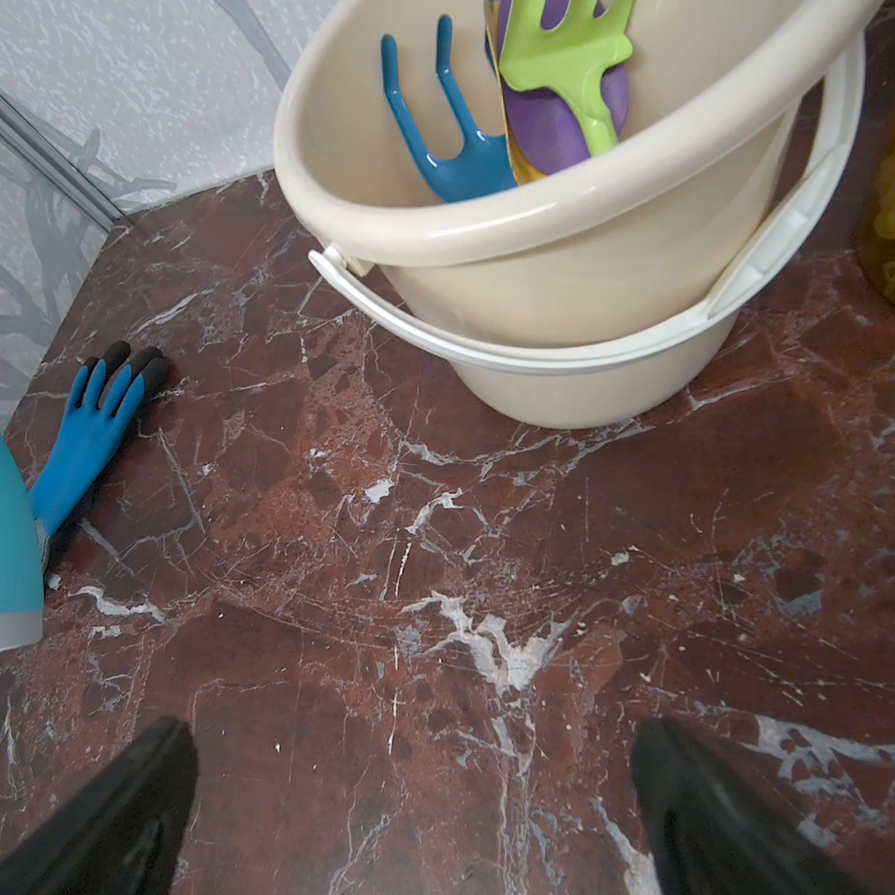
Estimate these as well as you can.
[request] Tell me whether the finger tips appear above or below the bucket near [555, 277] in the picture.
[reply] In the picture, the finger tips are below the bucket near [555, 277].
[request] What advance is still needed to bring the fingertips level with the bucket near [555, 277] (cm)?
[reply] Approx. 11.5 cm.
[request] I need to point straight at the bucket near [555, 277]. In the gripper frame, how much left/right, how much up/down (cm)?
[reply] Shift 4.7 cm right and 6.1 cm up.
